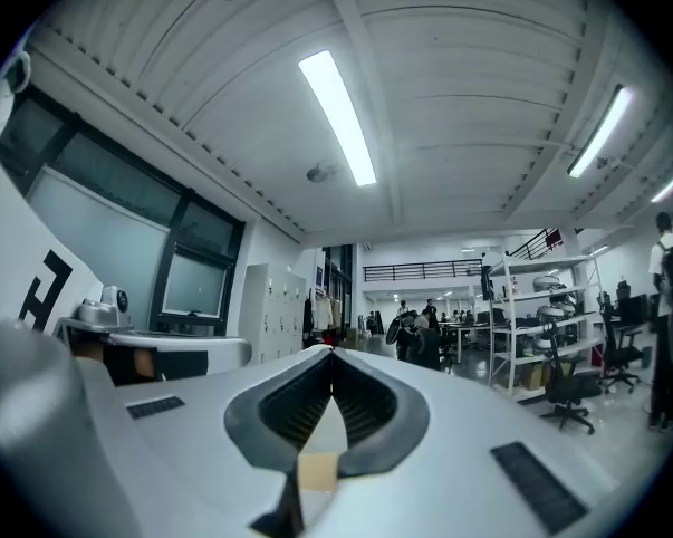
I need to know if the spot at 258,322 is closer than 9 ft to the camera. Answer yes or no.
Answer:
Yes.
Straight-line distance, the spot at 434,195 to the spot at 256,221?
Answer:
About 8.2 ft.
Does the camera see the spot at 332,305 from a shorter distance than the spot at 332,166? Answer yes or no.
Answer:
No.
